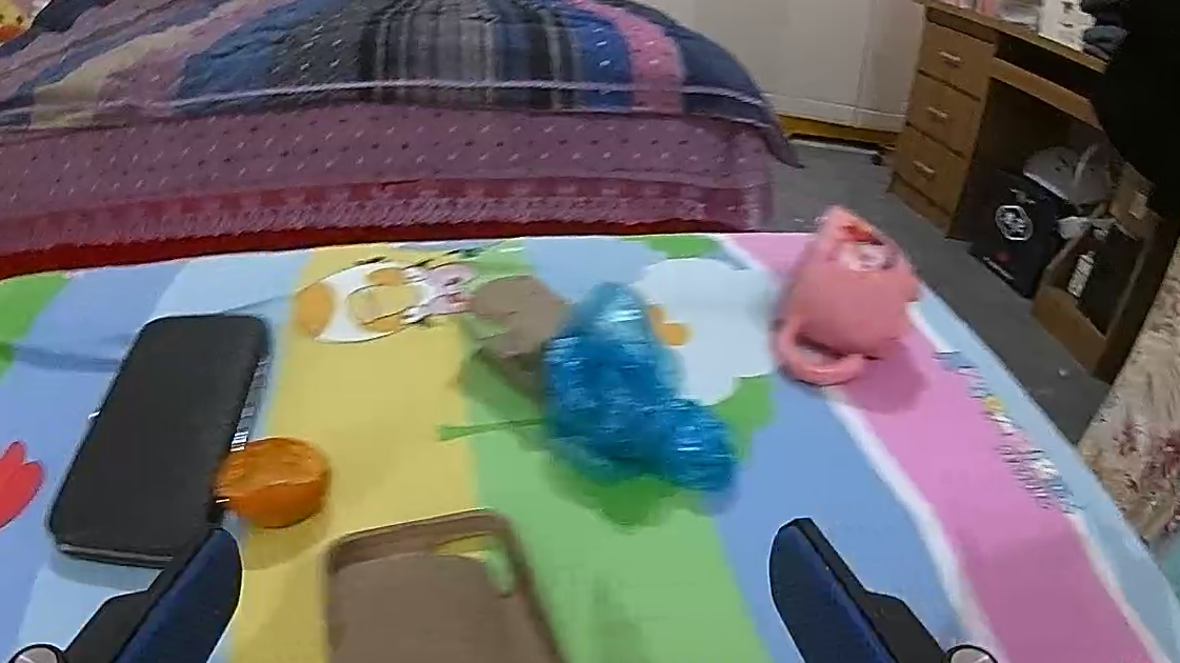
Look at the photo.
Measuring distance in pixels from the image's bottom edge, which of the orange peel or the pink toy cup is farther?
the pink toy cup
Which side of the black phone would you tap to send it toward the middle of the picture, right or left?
left
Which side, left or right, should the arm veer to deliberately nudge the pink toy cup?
right
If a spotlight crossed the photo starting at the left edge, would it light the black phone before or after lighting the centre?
before
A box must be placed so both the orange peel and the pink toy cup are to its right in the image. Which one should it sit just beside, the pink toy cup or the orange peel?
the orange peel
